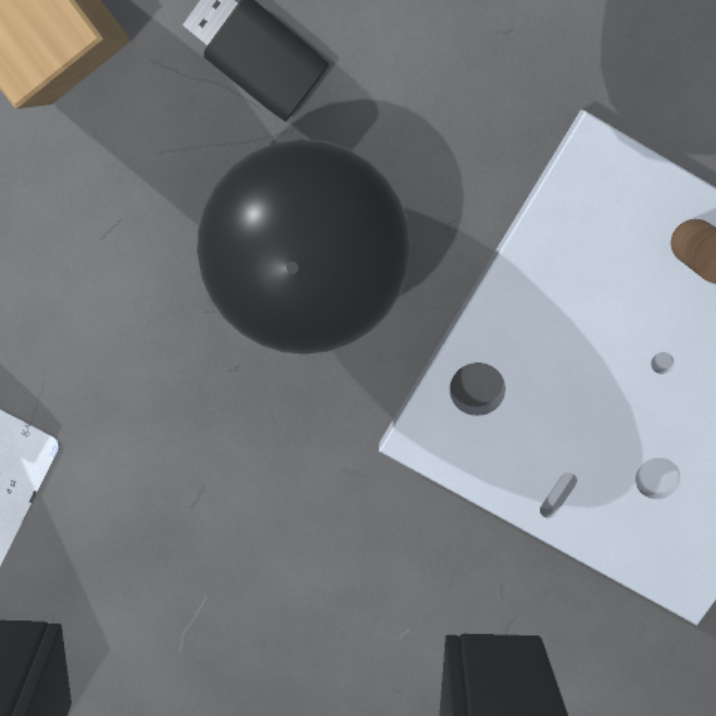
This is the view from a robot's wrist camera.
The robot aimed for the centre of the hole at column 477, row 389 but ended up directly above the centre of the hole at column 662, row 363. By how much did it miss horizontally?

5.3 cm

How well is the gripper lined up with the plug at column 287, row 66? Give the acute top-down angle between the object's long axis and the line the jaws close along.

37°

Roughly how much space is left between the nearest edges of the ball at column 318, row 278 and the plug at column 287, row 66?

1.0 cm

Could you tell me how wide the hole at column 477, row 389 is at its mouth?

1.6 cm

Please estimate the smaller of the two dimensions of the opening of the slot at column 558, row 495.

0.5 cm

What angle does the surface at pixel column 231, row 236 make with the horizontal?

36°

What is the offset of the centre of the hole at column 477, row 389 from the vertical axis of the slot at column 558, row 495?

4.1 cm

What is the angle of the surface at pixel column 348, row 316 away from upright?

47°

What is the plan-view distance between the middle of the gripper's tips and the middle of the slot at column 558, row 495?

8.8 cm

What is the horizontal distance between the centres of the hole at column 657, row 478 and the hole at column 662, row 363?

3.5 cm

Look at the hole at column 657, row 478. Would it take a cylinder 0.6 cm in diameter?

yes

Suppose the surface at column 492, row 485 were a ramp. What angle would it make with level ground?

0°

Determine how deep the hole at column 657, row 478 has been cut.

0.4 cm

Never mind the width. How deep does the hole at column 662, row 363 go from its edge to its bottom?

0.4 cm

